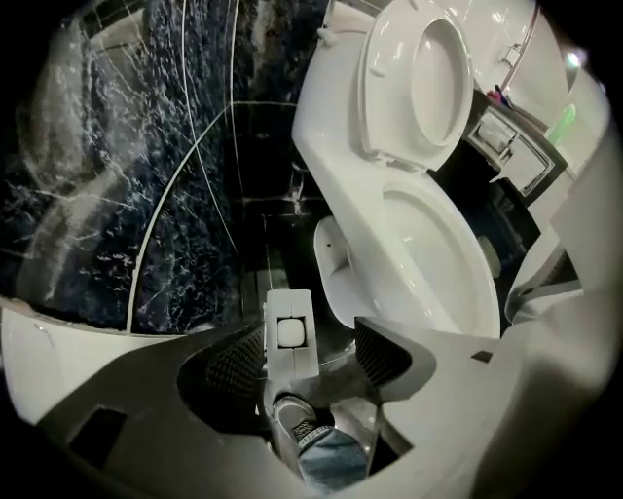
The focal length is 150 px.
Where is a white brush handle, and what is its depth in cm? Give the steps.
Position in the image: (289, 331)
Edge pixels: (278, 332), (305, 332)
Span in pixels = 305 - 278 = 27 px
Physical span: about 1.8 cm
Distance = focal length * physical span / span in pixels = 150 * 1.8 / 27 = 10.0 cm
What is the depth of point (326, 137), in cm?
28.8
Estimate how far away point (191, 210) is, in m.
0.16
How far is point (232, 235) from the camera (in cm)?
38.1
